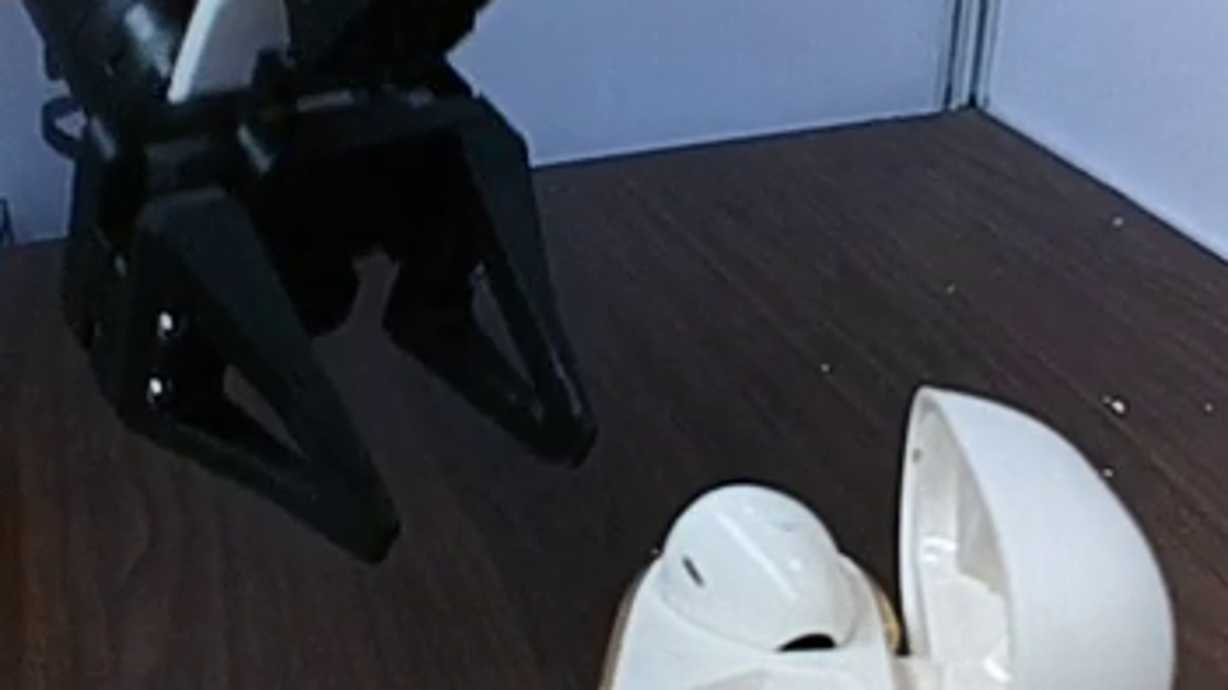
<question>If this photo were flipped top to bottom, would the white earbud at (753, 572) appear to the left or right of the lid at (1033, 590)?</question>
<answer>Left.</answer>
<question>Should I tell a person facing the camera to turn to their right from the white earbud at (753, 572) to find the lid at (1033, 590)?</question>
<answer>No.</answer>
